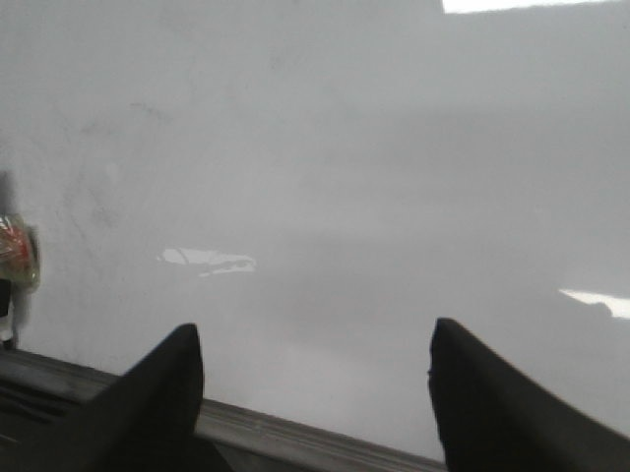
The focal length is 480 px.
### At what distance from the camera does the bare board at pixel (345, 147) appear in mm?
Roughly 228 millimetres.

### As seen in the photo, which lies farther from the camera: point (570, 444) or point (4, 136)?
Point (4, 136).

### Is point (594, 443) or is point (180, 171) the farther one from the camera?
Point (180, 171).

### Could you estimate how far point (44, 152) is from the camera in mm?
Roughly 300 millimetres.

### In the actual world, the bare board at pixel (345, 147) is how far from point (21, 45) in mm?
Roughly 230 millimetres.

### Quick one: depth of point (280, 110) in mm?
Roughly 239 millimetres.

### What's the distance to point (21, 45) from the camera position in mm?
Roughly 308 millimetres.

